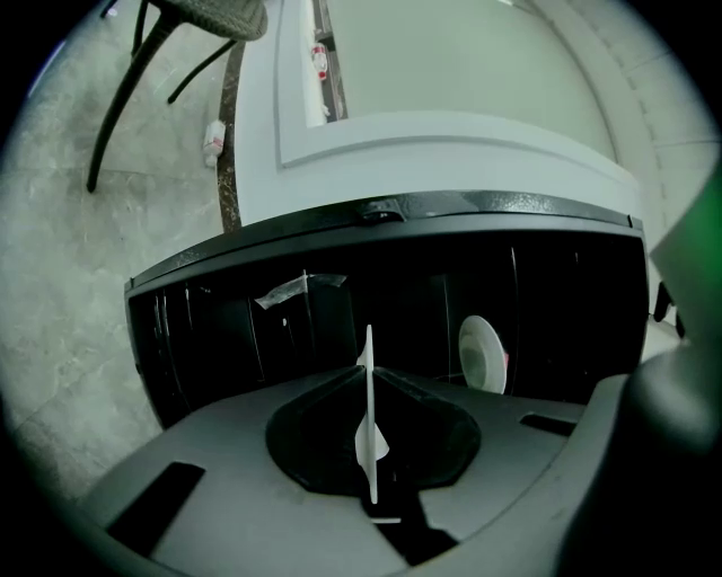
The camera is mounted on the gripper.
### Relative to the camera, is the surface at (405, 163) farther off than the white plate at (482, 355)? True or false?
true

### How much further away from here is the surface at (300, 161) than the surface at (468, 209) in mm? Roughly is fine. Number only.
318

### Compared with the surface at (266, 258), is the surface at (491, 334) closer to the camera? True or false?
false

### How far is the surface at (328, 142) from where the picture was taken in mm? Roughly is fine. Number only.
396

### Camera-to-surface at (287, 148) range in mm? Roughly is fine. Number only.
405

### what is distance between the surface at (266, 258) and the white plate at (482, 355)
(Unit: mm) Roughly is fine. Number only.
305

